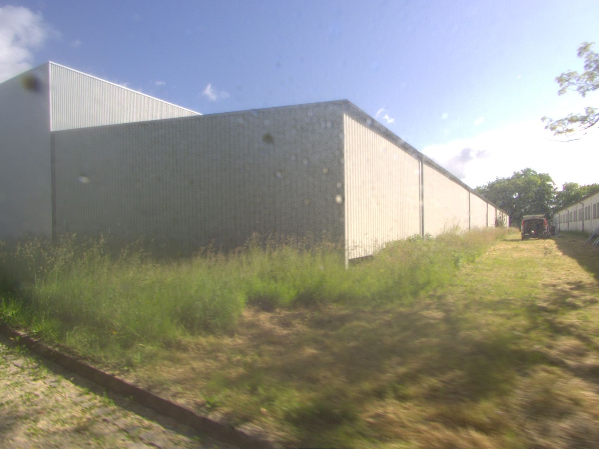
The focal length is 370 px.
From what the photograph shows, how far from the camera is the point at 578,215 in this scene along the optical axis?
157ft

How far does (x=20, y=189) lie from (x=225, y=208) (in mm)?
31081

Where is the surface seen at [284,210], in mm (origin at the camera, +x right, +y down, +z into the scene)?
(-411, -368, 10243)

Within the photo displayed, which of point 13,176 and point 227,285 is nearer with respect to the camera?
point 227,285

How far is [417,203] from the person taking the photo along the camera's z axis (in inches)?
595

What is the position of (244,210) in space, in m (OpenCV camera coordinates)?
(-1.64, -0.41, 11.02)

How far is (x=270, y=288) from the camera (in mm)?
6225

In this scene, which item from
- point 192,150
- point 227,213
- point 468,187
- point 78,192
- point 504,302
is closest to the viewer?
point 504,302

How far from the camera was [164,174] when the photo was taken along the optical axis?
12.9 metres

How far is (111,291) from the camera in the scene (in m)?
5.47

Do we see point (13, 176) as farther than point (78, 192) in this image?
Yes

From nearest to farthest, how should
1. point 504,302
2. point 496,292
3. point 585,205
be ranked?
point 504,302, point 496,292, point 585,205

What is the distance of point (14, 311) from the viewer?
20.0 ft

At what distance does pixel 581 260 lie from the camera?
13.2m

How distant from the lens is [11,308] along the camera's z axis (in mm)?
6233

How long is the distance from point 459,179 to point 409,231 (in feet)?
38.3

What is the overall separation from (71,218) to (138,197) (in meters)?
4.60

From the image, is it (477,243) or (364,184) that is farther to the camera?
(477,243)

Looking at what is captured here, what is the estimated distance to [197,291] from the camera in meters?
5.31

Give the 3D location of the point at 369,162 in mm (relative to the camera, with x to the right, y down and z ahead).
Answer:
(2041, -1732, 10644)

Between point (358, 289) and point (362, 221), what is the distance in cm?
392

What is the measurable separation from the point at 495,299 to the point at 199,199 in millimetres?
8939

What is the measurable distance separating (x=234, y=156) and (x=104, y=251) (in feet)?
16.2
